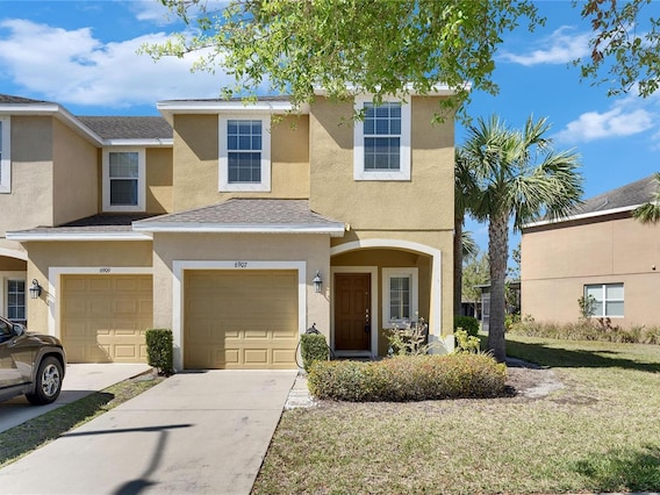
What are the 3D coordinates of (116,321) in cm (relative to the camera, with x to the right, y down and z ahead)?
(-549, 190, 1283)

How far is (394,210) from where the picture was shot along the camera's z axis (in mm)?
12222

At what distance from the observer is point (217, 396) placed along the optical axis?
29.7 feet

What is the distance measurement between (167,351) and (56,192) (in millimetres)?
5686

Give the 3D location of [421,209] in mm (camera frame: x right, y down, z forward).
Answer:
(2227, -922, 12235)

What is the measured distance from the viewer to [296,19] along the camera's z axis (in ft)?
19.6

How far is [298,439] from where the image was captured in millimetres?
6575

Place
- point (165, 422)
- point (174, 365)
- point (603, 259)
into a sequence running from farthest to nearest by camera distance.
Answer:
point (603, 259), point (174, 365), point (165, 422)

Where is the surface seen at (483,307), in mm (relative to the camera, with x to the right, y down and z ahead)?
(8807, 3425, 28688)

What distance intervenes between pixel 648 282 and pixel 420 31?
65.3 feet

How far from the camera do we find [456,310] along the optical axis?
1542 cm

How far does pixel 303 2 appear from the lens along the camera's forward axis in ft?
19.4

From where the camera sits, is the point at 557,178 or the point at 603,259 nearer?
the point at 557,178

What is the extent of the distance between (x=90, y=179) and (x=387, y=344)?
32.8 feet

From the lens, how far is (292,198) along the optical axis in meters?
13.6

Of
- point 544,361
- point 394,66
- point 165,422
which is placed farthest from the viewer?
point 544,361

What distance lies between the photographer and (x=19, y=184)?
13021 mm

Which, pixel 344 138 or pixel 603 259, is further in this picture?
pixel 603 259

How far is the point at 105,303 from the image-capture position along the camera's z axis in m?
12.9

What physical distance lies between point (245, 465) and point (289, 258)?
20.9ft

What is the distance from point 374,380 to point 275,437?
2549mm

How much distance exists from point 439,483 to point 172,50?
654 cm

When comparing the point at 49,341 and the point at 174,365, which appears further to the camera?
the point at 174,365
